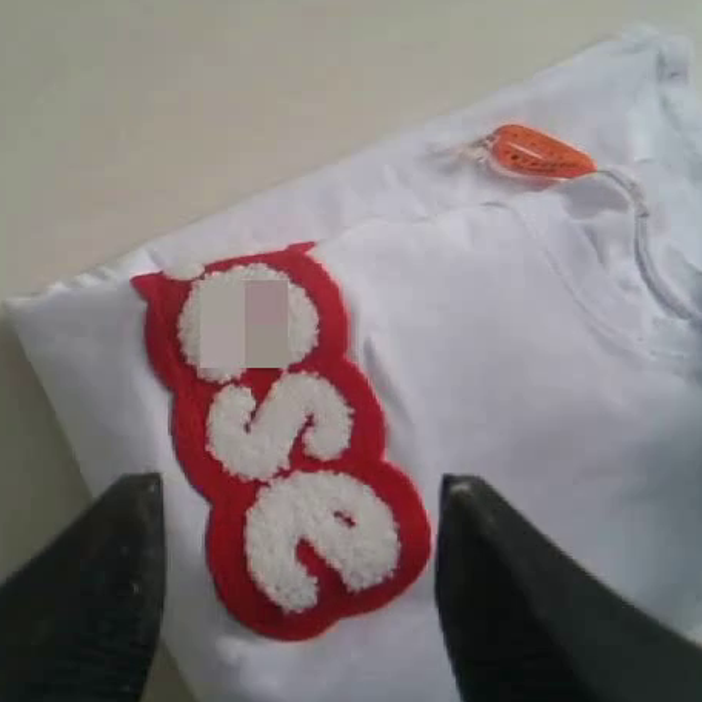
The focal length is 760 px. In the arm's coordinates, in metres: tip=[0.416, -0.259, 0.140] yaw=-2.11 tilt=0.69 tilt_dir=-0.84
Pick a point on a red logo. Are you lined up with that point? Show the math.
Red logo: pixel (279, 441)
Where the gripper would land if lowered vertically: (210, 543)
Error right in the picture ≈ 0.022 m
Error up in the picture ≈ 0.032 m
Picture right, in the arm's axes = (cos(yaw), sin(yaw)) = (cos(-2.11), sin(-2.11)) = (-0.513, -0.858)
Picture up, in the arm's axes = (-sin(yaw), cos(yaw)) = (0.858, -0.513)
Move = error right × picture right + error up × picture up = 0.022 × (-0.513, -0.858) + 0.032 × (0.858, -0.513) = (0.016, -0.035) m
Target = tip + move = (0.416, -0.259) + (0.016, -0.035) = (0.432, -0.294) m
Distance to move = √(0.016² + (-0.035)²) = 0.038 m
Lined up (within 0.02 m)? 0.038 ≥ 0.02, so no
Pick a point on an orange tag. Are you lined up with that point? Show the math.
Orange tag: pixel (536, 151)
Where the gripper would land if lowered vertically: (210, 543)
Error right in the picture ≈ 0.154 m
Error up in the picture ≈ 0.179 m
Picture right, in the arm's axes = (cos(yaw), sin(yaw)) = (cos(-2.11), sin(-2.11)) = (-0.513, -0.858)
Picture up, in the arm's axes = (-sin(yaw), cos(yaw)) = (0.858, -0.513)
Move = error right × picture right + error up × picture up = 0.154 × (-0.513, -0.858) + 0.179 × (0.858, -0.513) = (0.075, -0.224) m
Target = tip + move = (0.416, -0.259) + (0.075, -0.224) = (0.491, -0.483) m
Distance to move = √(0.075² + (-0.224)²) = 0.236 m
Lined up (within 0.02 m)? 0.236 ≥ 0.02, so no
